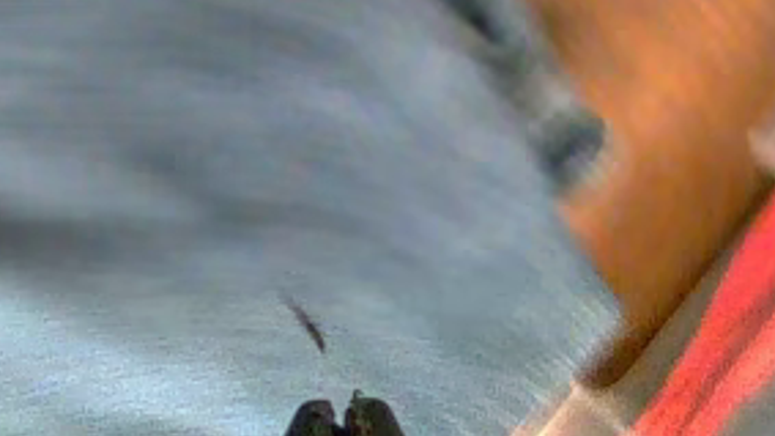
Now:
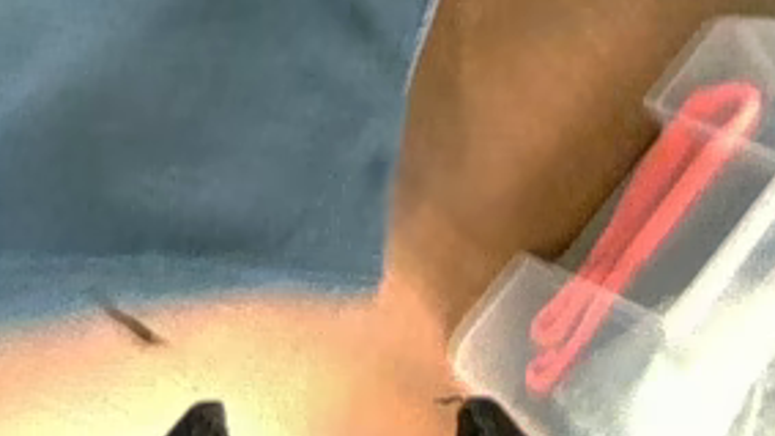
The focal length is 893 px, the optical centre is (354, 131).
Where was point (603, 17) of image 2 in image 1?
[682, 41]
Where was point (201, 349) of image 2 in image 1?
out of view
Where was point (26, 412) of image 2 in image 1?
out of view
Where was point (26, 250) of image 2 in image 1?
out of view
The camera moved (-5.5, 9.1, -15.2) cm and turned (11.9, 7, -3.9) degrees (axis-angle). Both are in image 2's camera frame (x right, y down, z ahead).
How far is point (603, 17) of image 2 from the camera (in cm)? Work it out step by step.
Same point in image 1: (682, 41)
Lens distortion: small
Corrected for the turn = (682, 41) rotated by (-11.9, -7, 3.9) degrees = (562, 245)
Parallax in y = 245 - 17 = 228 px
Pixels from centre = 245 - 131 = 114 px
Depth = (focal length × move down - pixels from centre × move ahead) / parallax = (893 × 9.1 - 114 × (-15.2)) / 228 = (8126.3 - (-1732.8)) / 228 = 9859.1 / 228 = 43.2 cm
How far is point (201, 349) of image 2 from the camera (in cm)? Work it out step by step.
Same point in image 1: out of view, so can't triangulate
Estimated depth ≈ 38.6 cm
